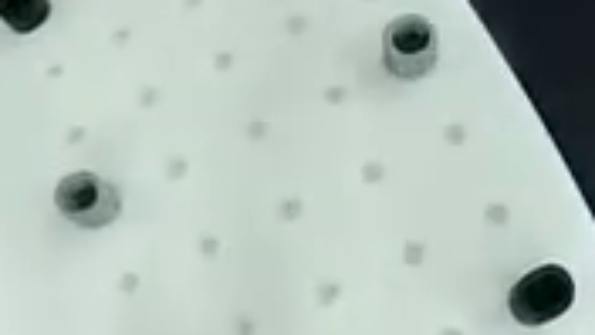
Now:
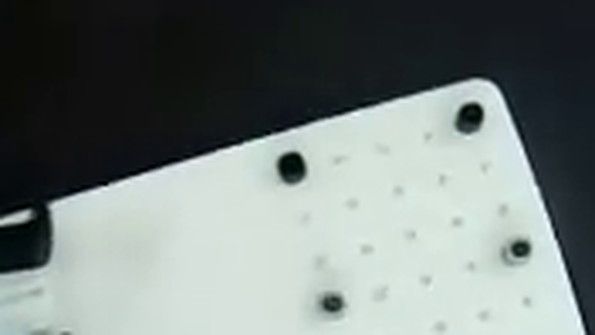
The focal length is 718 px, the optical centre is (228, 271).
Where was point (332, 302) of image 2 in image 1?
[90, 196]
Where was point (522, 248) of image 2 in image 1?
[416, 41]
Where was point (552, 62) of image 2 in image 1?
out of view
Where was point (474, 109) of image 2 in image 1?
out of view
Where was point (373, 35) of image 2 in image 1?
out of view
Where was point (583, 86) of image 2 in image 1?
out of view
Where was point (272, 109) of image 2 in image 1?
out of view
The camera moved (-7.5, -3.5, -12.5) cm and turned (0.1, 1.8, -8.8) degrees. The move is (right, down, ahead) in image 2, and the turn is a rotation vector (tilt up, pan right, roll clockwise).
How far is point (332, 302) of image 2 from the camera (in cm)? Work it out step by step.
Same point in image 1: (90, 196)
Lens distortion: small
Without the rotation = (90, 196) rotated by (-0.1, -1.8, 8.8) degrees = (80, 175)
Disparity in x = 80 − 332 = -252 px
Pixels from centre = 80 − 228 = -148 px
Depth = (focal length × move right − pixels from centre × move ahead) / disparity = (718 × (-7.5) − (-148) × (-12.5)) / (-252) = (-5385 − 1850) / (-252) = -7235 / (-252) = 28.7 cm
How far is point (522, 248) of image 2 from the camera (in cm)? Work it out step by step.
Same point in image 1: (416, 41)
Lens distortion: too large to triangulate
Estimated depth ≈ 27.7 cm
